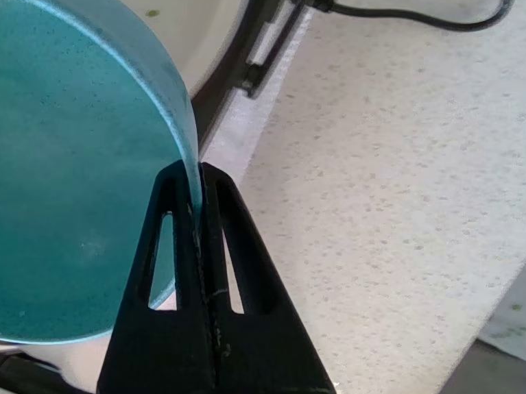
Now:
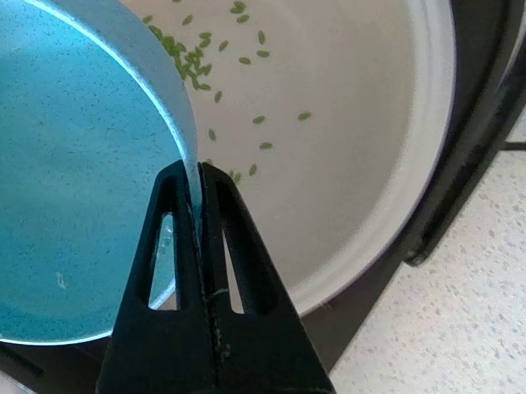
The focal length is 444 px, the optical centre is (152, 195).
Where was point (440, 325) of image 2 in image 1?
[322, 186]
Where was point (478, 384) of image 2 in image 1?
[352, 236]
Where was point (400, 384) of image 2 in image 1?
[289, 240]
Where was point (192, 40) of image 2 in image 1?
out of view
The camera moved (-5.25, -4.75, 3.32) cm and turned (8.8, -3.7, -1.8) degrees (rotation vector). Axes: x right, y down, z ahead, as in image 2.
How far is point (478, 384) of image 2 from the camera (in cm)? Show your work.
In image 1: (352, 236)
Lens distortion: small
With the camera's turn undone = (352, 236) rotated by (-8.8, 3.7, 1.8) degrees = (391, 316)
Disparity in x = 391 - 478 = -87 px
Pixels from centre = 391 - 152 = 239 px
Depth = (focal length * move right - pixels from centre * move ahead) / disparity = (444 * (-5.25) - 239 * 3.32) / (-87) = (-2331 - 793.48) / (-87) = -3124.48 / (-87) = 35.9 cm
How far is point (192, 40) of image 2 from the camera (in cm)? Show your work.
In image 1: out of view, so can't triangulate
Depth by eye ~ 30.6 cm
